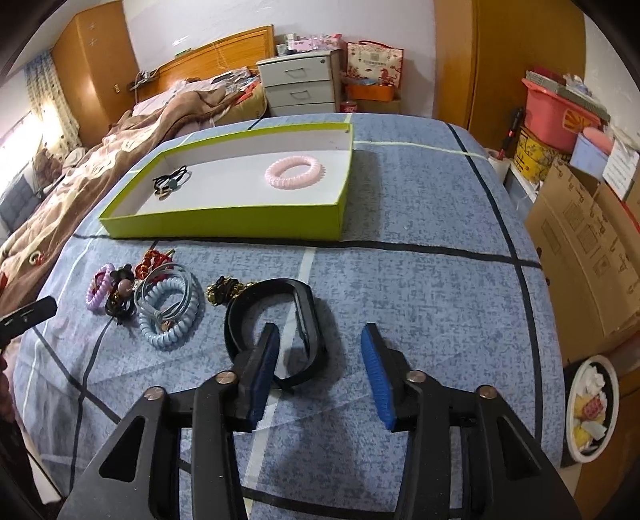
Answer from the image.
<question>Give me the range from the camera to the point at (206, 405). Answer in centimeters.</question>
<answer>About 6.1 cm.</answer>
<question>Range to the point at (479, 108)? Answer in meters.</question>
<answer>About 0.641 m.</answer>
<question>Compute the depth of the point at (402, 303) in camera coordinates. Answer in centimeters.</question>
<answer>About 13.7 cm.</answer>
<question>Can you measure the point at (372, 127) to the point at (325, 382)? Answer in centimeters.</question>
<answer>About 31.0 cm.</answer>
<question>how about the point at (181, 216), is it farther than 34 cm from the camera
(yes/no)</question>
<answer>No.</answer>
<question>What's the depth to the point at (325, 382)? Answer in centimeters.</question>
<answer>About 11.6 cm.</answer>
